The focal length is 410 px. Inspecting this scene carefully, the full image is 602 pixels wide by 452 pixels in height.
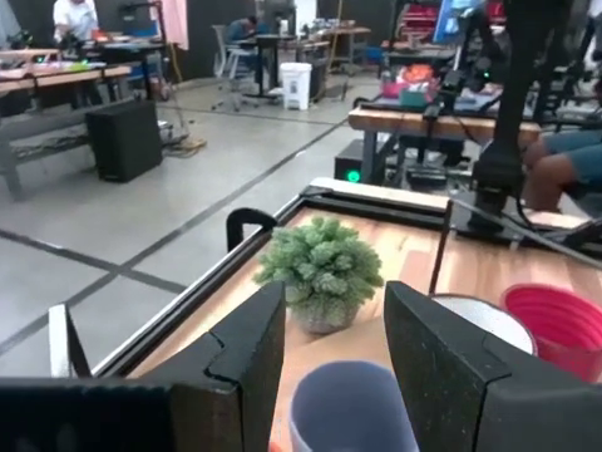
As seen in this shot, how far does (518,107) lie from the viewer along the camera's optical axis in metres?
0.652

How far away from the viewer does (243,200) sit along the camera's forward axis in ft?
10.663

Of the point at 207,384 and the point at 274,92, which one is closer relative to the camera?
the point at 207,384

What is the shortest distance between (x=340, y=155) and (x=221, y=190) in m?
1.358

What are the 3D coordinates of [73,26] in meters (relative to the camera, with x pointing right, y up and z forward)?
(-2.308, 2.014, 4.101)

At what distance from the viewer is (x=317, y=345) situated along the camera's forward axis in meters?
0.443

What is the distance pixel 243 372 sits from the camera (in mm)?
60

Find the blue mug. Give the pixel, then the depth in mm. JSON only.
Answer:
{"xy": [354, 404], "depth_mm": 300}

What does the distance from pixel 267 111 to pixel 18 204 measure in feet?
12.458

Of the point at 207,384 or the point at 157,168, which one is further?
the point at 157,168

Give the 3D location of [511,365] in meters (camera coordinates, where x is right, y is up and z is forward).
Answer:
(0.032, -0.022, 0.062)

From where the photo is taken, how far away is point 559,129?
1738 millimetres

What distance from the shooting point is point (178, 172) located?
12.618ft

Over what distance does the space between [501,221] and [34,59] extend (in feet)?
13.578

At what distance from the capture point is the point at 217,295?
0.599 meters

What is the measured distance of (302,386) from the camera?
269 millimetres

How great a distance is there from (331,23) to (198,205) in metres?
4.193

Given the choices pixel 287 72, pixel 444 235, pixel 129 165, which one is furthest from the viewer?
pixel 287 72
